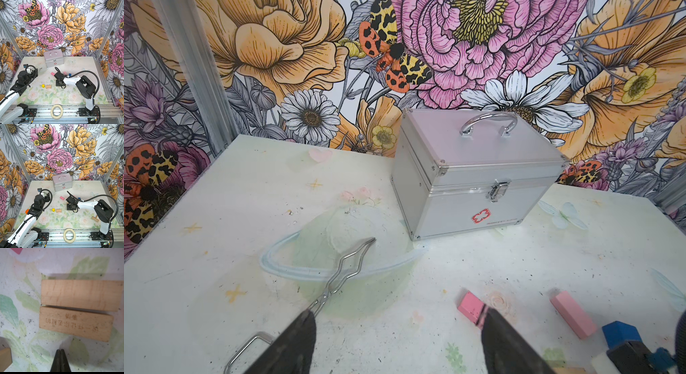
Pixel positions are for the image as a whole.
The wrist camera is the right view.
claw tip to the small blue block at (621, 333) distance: 42.8 cm
